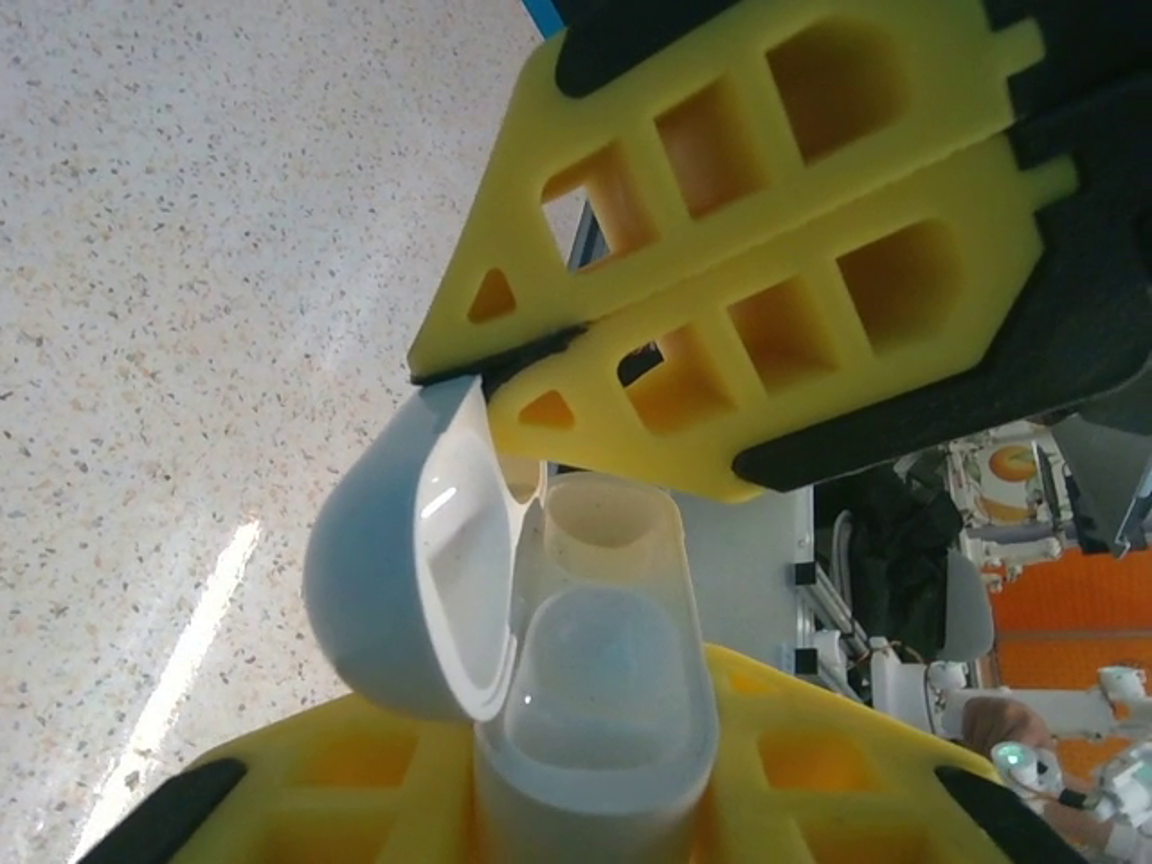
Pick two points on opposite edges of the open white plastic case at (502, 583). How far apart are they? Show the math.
True size ≈ 4.1 cm
Endpoints: (379, 437), (692, 808)
Apparent size = √((692 − 379)² + (808 − 437)²) = 485 px
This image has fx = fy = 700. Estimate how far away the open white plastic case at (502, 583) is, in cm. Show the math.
Distance = focal length × true size ÷ apparent size = 700 × 4.1 ÷ 485 = 5.9 cm
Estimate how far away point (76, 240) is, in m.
0.239
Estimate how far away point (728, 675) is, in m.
0.076
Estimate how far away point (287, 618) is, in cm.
28.1
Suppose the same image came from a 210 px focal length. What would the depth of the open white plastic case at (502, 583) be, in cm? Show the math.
Distance = focal length × true size ÷ apparent size = 210 × 4.1 ÷ 485 = 1.8 cm
